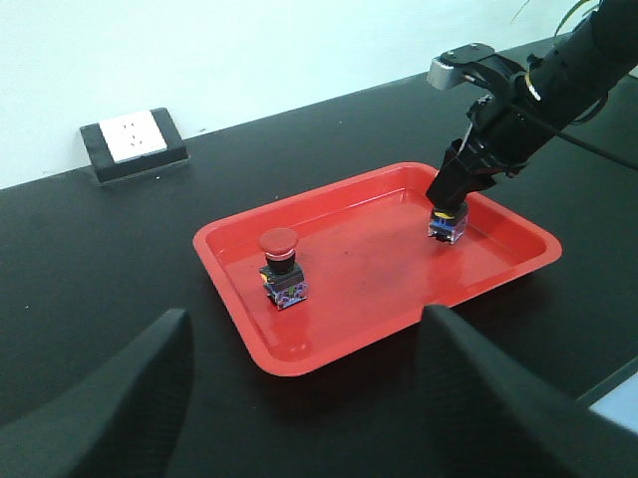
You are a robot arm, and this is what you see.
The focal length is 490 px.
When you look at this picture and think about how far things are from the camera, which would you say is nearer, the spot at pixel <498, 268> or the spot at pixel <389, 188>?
spot at pixel <498, 268>
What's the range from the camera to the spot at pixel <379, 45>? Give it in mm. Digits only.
1038
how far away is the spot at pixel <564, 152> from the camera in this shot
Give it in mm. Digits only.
731
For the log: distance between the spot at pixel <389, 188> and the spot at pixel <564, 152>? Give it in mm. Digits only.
278
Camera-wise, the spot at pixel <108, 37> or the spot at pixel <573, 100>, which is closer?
spot at pixel <573, 100>
